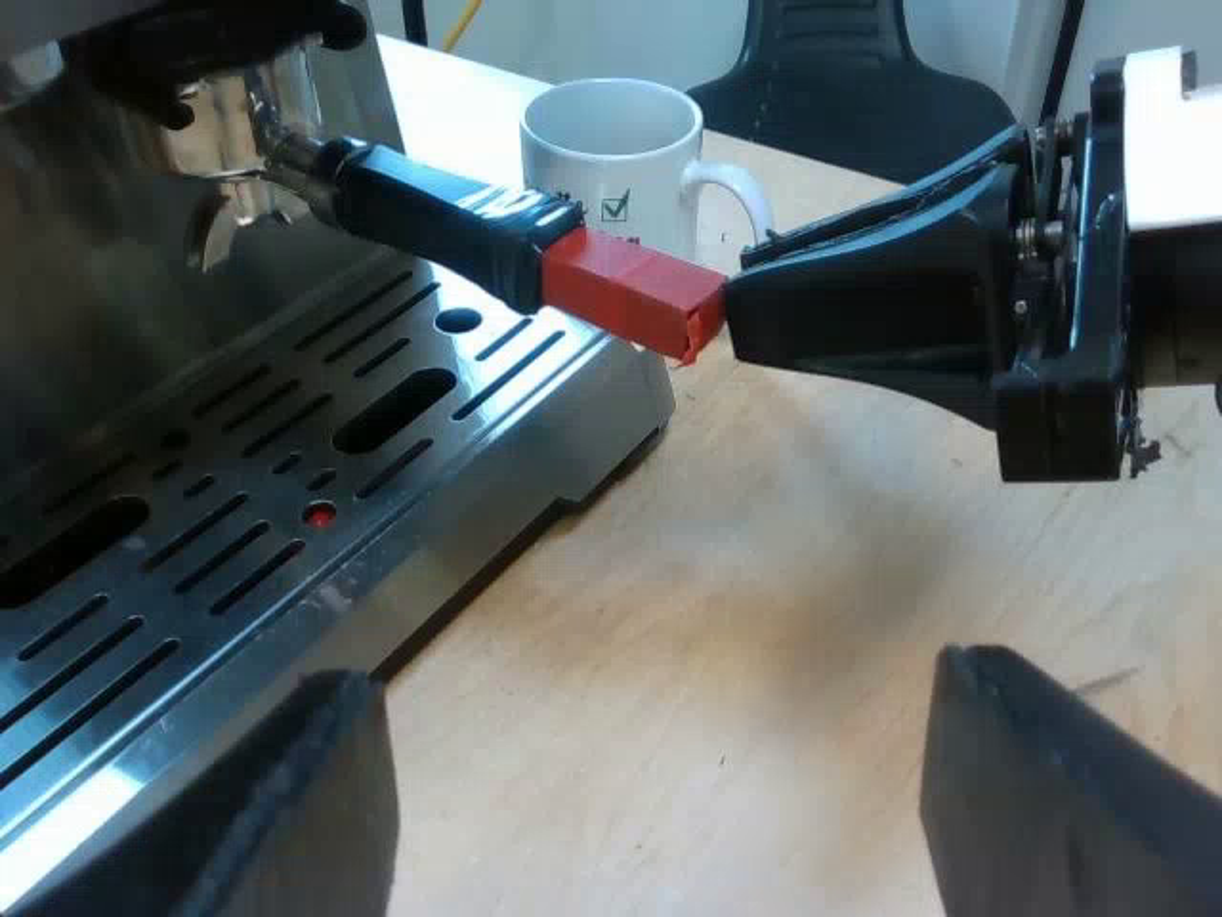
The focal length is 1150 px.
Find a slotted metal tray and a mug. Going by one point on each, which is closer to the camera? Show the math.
Slotted metal tray: at (388, 438), depth ~ 41.7 cm
Mug: at (617, 163), depth ~ 48.2 cm
Compare the depths: 41.7 < 48.2
Answer: slotted metal tray
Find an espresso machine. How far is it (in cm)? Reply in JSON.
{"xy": [281, 438], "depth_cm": 40.2}
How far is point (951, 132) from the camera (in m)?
1.30
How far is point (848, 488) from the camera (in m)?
0.47
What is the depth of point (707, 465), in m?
0.48
